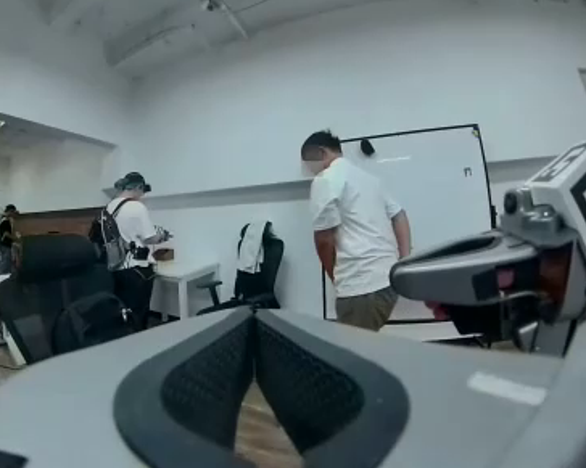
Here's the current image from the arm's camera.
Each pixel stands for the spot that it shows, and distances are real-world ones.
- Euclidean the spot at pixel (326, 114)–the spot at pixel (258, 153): 0.68 meters.
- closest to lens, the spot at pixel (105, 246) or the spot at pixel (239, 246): The spot at pixel (105, 246).
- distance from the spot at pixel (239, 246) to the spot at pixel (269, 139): 1.05 meters.
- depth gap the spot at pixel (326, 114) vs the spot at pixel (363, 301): 0.61 meters.
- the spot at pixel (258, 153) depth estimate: 2.05 meters.
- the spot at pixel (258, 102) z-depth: 2.00 meters.
